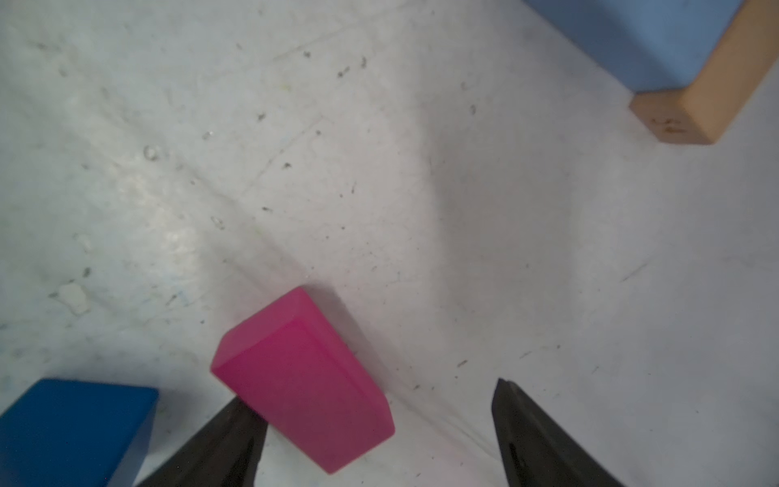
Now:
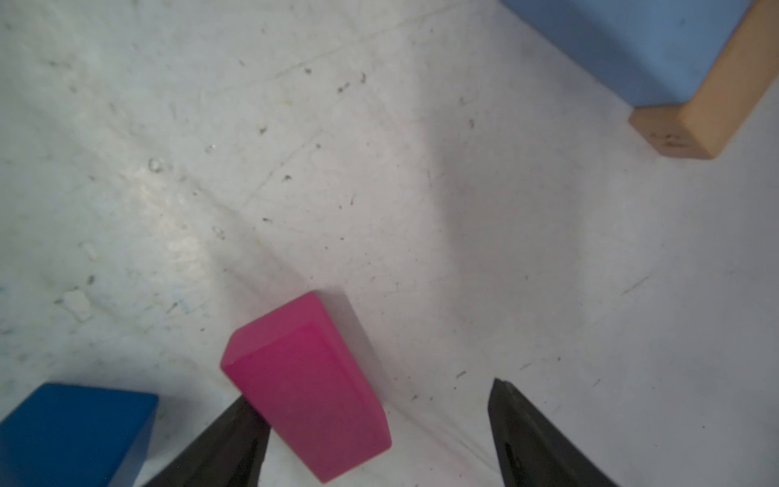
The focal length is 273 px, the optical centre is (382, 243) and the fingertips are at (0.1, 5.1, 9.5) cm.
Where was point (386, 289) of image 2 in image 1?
[388, 279]
